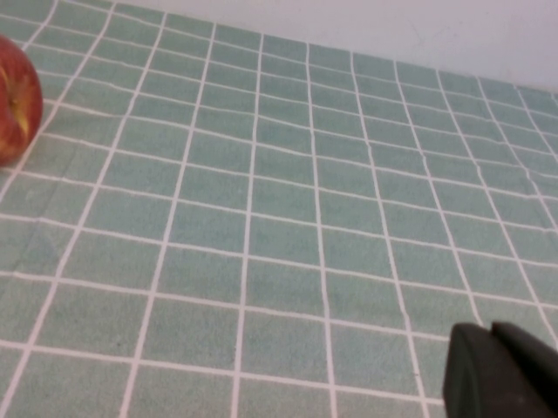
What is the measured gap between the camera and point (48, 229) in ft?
1.021

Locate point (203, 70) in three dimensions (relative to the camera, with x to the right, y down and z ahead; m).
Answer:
(-0.062, -0.130, 0.476)

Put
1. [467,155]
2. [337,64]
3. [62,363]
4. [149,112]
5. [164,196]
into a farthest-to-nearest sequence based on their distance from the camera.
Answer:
[337,64] > [467,155] > [149,112] > [164,196] > [62,363]

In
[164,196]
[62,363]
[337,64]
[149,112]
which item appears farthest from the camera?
[337,64]

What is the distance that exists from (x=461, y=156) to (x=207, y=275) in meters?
0.277

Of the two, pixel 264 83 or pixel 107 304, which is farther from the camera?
pixel 264 83

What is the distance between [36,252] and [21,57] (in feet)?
0.389

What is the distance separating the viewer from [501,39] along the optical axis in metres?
0.577

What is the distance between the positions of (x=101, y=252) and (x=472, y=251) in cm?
25.6

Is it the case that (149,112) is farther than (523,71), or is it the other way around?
(523,71)

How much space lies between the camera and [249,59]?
51.2 centimetres

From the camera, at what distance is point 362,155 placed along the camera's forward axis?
44.1 centimetres

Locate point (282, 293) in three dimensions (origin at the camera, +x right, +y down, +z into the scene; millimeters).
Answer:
(6, 48, 318)

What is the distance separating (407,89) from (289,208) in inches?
9.80

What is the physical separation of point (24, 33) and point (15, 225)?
8.76 inches

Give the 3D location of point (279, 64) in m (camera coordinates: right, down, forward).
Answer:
(0.007, -0.149, 0.519)

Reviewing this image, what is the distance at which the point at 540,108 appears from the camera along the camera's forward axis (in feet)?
1.924

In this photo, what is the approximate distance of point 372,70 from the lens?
55.7 centimetres

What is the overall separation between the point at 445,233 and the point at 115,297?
0.239m

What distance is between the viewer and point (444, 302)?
0.345 meters

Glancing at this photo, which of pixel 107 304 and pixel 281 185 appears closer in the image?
pixel 107 304

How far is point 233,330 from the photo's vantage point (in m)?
0.294

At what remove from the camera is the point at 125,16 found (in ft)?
1.676
